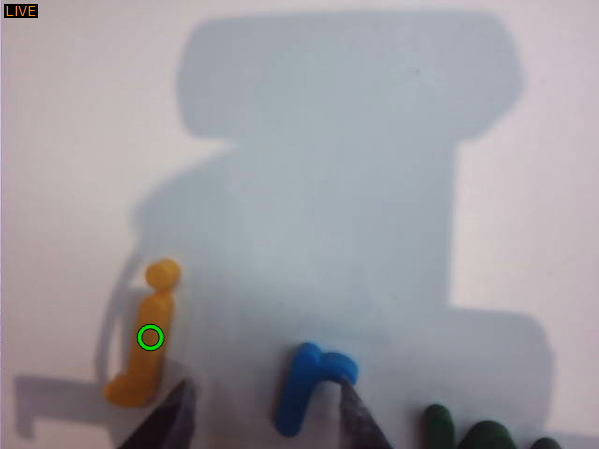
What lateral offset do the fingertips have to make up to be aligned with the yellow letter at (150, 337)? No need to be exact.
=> My estimate is 0.03m to the left.
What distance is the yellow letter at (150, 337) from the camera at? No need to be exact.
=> 0.11m.
